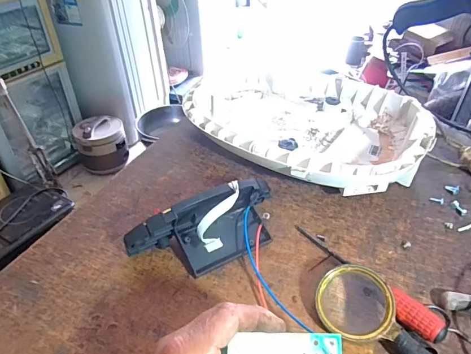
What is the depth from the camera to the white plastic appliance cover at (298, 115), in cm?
55.8
